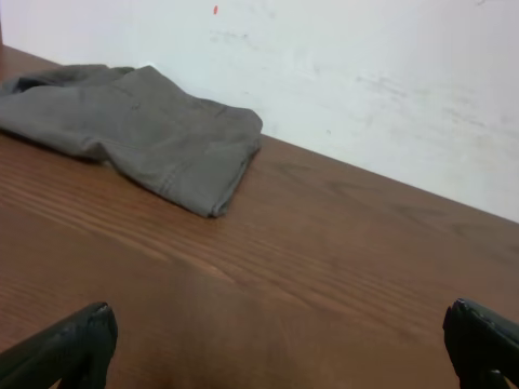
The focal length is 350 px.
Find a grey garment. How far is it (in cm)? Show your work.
Pixel: (114, 115)
Edges: (24, 75), (244, 170)
Size in pixels = sqrt((244 - 24)^2 + (170 - 75)^2) = 240 px
True size: about 30.9 cm
Distance from the camera = focal length * true size / size in pixels = 350 * 30.9 / 240 = 45.1 cm
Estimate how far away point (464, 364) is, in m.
0.086
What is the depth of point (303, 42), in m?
0.527
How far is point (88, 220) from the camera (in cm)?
32.7
